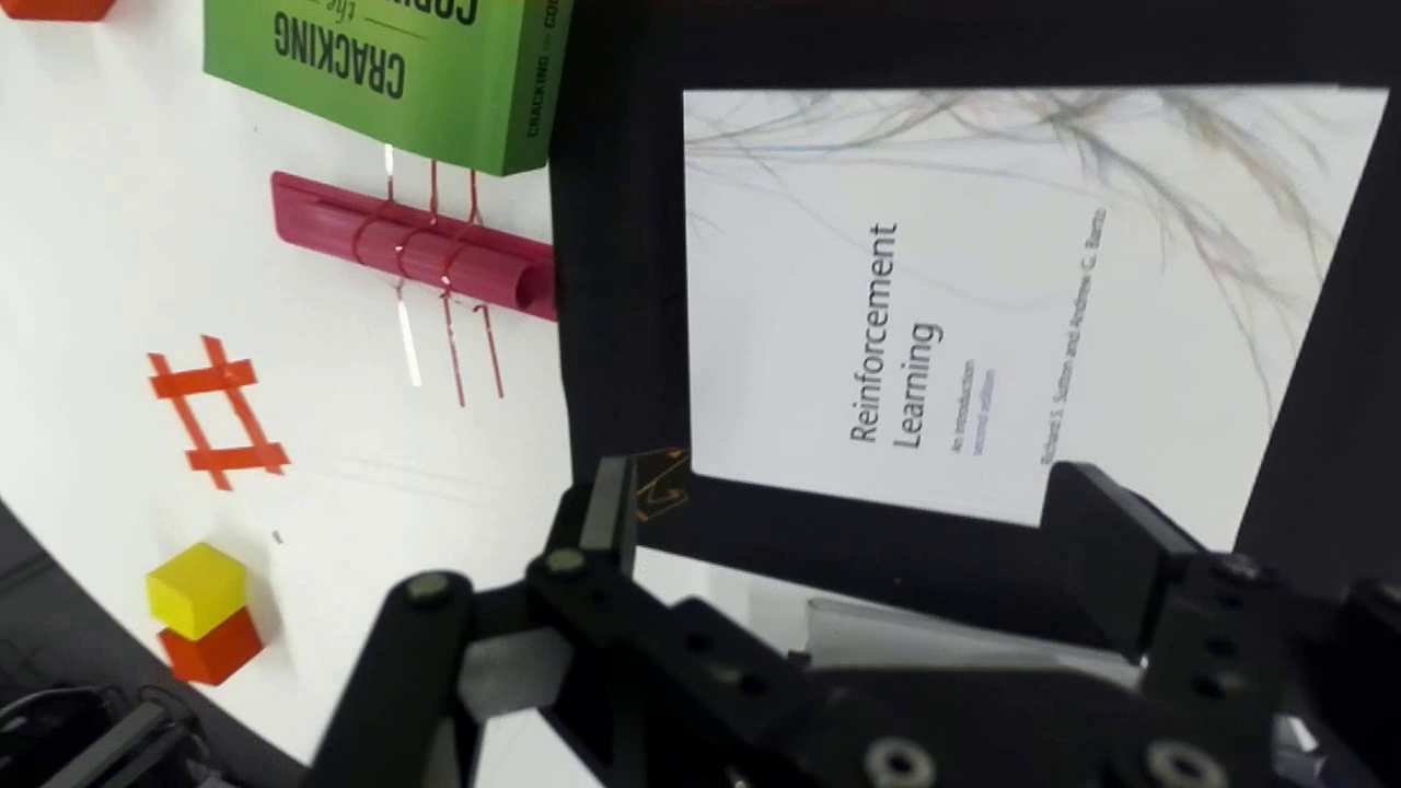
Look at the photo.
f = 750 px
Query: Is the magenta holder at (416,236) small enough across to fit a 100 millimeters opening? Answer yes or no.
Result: Yes
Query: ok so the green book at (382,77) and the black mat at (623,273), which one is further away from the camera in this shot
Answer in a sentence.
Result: That's the black mat.
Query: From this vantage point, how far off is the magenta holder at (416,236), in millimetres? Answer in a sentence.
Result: It's about 414 millimeters away.
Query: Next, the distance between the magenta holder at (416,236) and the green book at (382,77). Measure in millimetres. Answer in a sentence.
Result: My estimate is 95 millimeters.
